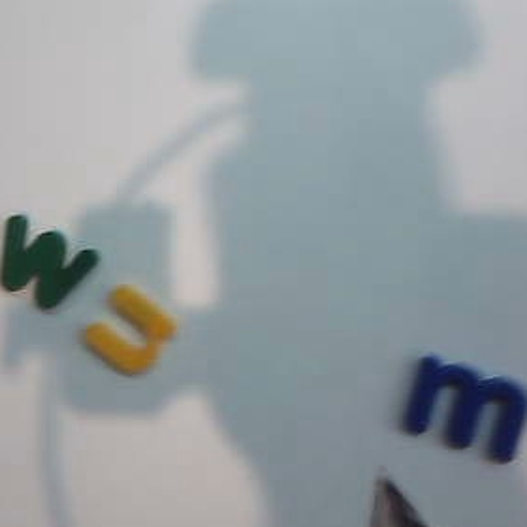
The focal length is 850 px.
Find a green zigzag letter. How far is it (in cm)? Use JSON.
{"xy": [36, 262], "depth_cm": 27.8}
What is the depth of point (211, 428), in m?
0.27
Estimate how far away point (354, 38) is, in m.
0.27
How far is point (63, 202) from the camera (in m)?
0.28
